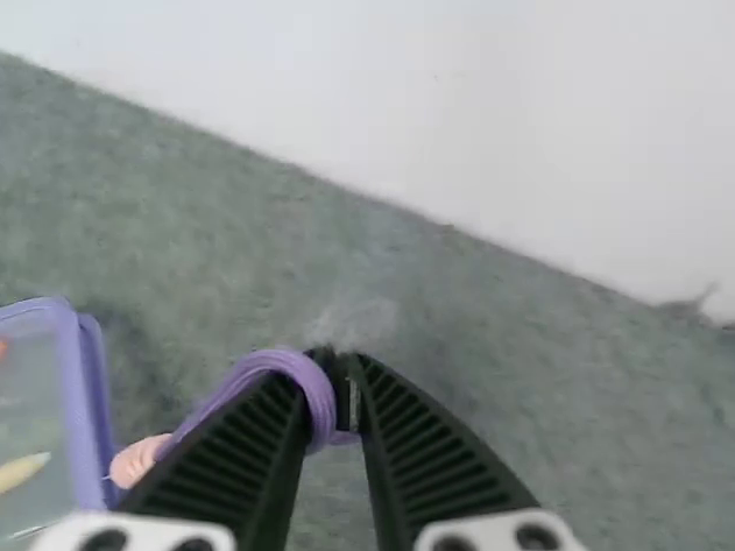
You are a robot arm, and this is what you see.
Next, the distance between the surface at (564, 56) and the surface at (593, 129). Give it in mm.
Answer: 62 millimeters
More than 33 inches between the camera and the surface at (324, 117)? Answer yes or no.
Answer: No
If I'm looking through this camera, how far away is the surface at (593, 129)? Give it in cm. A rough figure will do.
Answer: 36 centimeters
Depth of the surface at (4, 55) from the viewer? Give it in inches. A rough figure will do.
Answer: 16 inches
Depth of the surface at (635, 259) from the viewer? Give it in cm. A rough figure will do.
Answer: 46 centimeters
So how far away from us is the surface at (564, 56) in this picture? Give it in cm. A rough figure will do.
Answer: 32 centimeters
